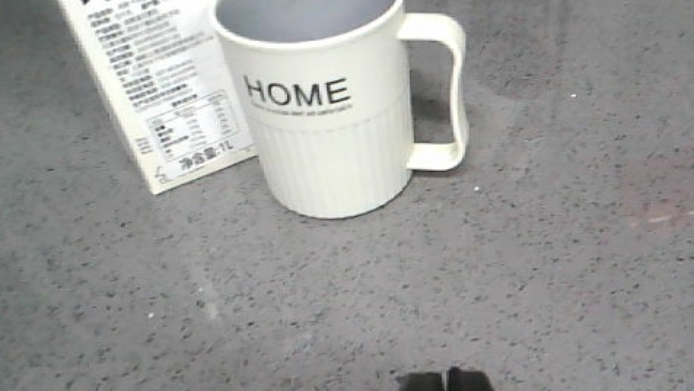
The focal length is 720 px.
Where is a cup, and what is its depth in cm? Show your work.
Location: (322, 83)
Edges: (247, 112), (464, 37)
Size in pixels = √((464 - 247)² + (112 - 37)²) = 230 px
Actual size ≈ 10.2 cm
Depth = focal length × actual size / size in pixels = 720 × 10.2 / 230 = 31.9 cm
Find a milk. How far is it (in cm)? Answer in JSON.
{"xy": [140, 48], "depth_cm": 33.1}
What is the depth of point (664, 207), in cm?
34.6
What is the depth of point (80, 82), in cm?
44.4
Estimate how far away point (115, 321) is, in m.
0.315
